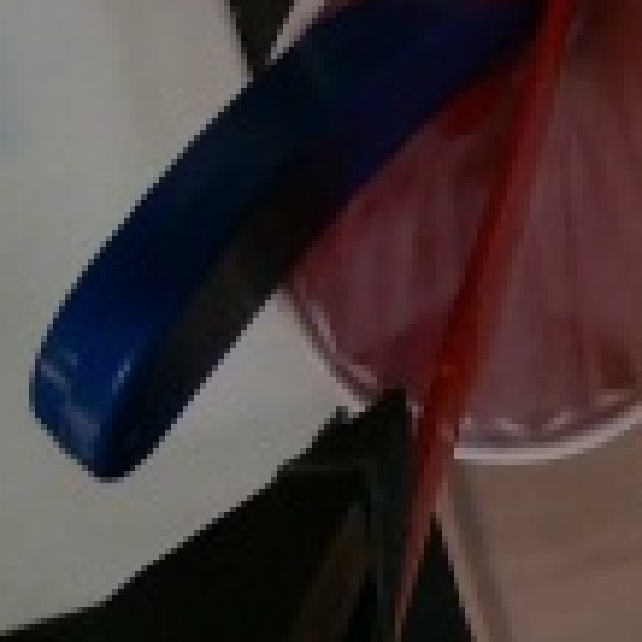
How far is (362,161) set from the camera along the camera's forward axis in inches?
6.61

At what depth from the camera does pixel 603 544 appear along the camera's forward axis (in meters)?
0.36

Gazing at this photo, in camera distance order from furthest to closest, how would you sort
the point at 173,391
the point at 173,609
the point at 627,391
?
the point at 627,391 > the point at 173,391 > the point at 173,609

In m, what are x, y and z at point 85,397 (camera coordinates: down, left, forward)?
(0.008, 0.031, 0.132)

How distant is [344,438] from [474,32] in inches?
3.62

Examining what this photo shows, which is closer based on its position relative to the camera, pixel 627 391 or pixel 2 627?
pixel 627 391

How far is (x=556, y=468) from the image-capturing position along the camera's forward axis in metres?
0.34

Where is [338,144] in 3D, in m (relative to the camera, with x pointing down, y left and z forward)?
(-0.022, -0.003, 0.157)

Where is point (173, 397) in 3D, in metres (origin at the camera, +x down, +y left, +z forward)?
(0.009, 0.021, 0.145)

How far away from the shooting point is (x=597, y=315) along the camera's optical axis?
0.21 m

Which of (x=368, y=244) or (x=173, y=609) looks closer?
(x=173, y=609)

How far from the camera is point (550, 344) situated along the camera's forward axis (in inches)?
8.50

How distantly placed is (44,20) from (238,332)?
0.15m

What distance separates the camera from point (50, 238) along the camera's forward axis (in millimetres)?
308

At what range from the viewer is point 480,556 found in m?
0.37

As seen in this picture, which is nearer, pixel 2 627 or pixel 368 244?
pixel 368 244

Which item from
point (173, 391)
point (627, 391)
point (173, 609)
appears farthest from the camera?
point (627, 391)

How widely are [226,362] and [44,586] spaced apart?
0.11 meters

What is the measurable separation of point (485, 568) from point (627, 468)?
6.6cm

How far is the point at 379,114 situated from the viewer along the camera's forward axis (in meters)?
0.17

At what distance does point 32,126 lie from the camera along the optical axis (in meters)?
0.29

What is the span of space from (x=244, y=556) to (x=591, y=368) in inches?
5.12

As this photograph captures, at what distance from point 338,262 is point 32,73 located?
0.13 metres
